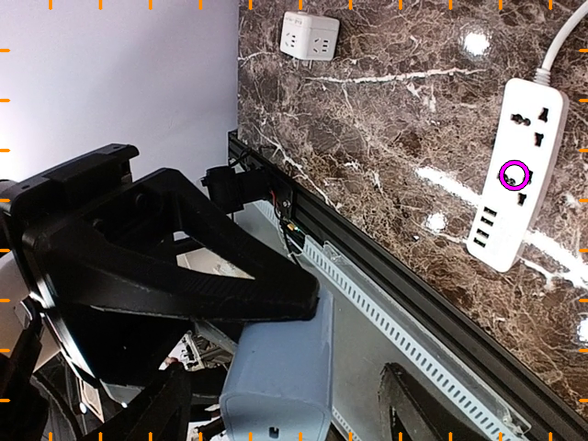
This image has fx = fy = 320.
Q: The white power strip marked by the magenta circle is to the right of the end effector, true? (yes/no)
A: yes
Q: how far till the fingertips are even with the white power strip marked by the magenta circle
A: 134 millimetres
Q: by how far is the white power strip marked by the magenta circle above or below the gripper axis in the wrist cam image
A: up 34 millimetres
